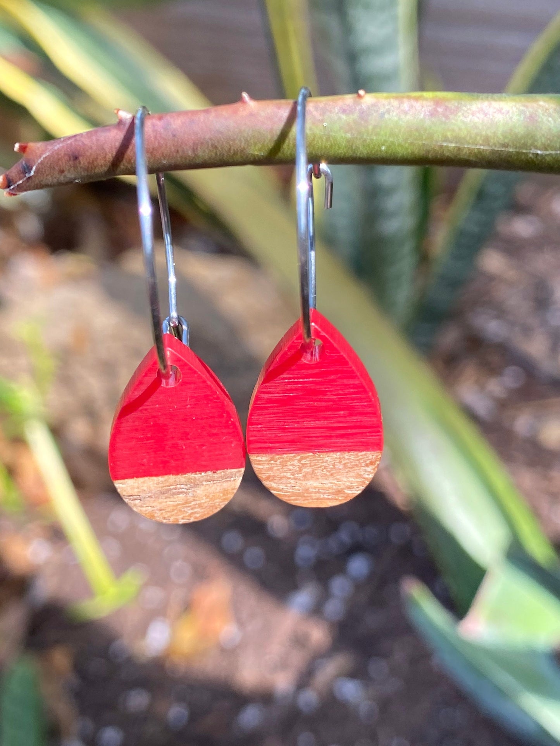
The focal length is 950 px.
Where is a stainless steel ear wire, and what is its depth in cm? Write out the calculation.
Location: (148, 247)
Endpoints: (141, 106), (168, 374)
Apparent size = sqrt((168 - 141)^2 + (374 - 106)^2) = 269 px
Actual size ≈ 2.6 cm
Distance from the camera = focal length * actual size / apparent size = 950 * 2.6 / 269 = 9.2 cm
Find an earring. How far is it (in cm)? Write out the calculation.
Location: (312, 386)
Endpoints: (303, 88), (318, 506)
Apparent size = sqrt((318 - 303)^2 + (506 - 88)^2) = 418 px
Actual size ≈ 4.4 cm
Distance from the camera = focal length * actual size / apparent size = 950 * 4.4 / 418 = 10.0 cm
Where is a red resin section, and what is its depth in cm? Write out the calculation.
Location: (174, 421)
Endpoints: (109, 465), (224, 388)
Apparent size = sqrt((224 - 109)^2 + (465 - 388)^2) = 138 px
Actual size ≈ 1.5 cm
Distance from the camera = focal length * actual size / apparent size = 950 * 1.5 / 138 = 10.3 cm
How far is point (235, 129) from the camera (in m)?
0.089
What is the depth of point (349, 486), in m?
0.104
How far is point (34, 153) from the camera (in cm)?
8.9
